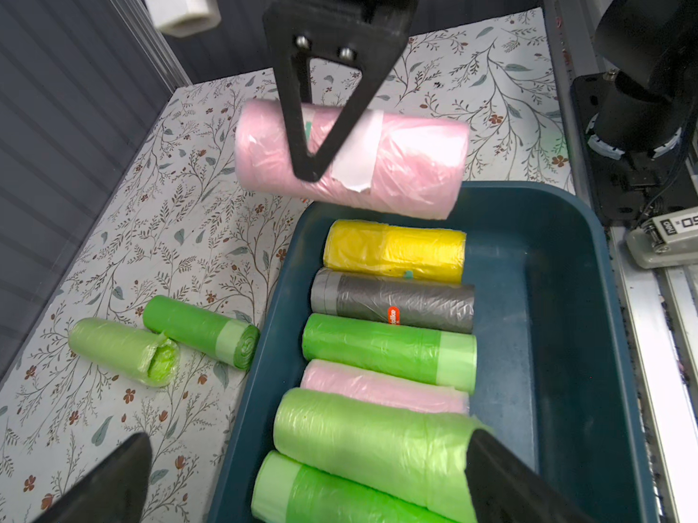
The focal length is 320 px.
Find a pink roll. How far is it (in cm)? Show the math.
Location: (368, 386)
Edges: (304, 372), (468, 407)
Span in the image = √((468 - 304)² + (407 - 372)²) = 168 px
True span ≈ 12.5 cm
Depth = focal length · true span / span in the image = 320 · 12.5 / 168 = 23.8 cm
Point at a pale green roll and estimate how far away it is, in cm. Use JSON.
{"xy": [137, 353], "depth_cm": 34.5}
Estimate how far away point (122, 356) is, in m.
0.35
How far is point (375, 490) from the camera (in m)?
0.20
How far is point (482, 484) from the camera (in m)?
0.09
